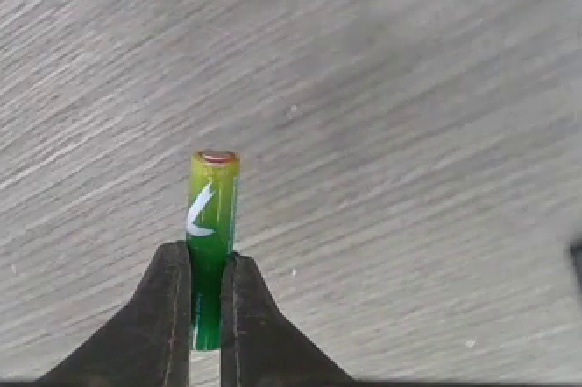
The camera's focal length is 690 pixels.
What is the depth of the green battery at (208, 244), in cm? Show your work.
Real size ≈ 4.0 cm
Edge pixels: (200, 349), (216, 150)
Apparent size = √((216 − 200)² + (349 − 150)²) = 200 px
Depth = focal length × real size / apparent size = 690 × 4.0 / 200 = 13.8 cm
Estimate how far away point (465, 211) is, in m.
0.182
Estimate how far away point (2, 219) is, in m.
0.242
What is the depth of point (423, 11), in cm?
17.4
